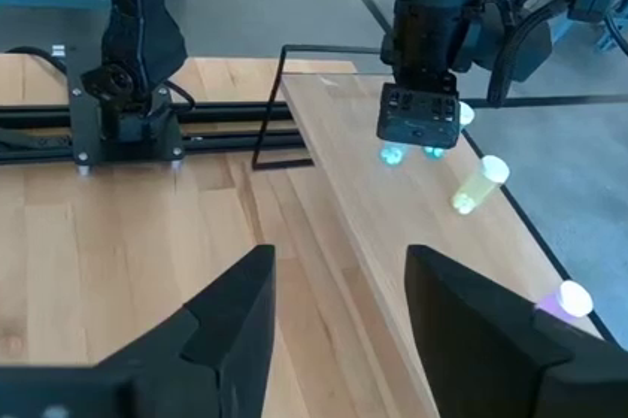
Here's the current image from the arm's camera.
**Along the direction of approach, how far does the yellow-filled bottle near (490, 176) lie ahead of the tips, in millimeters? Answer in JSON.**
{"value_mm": 317}

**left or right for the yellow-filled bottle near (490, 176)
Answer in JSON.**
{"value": "right"}

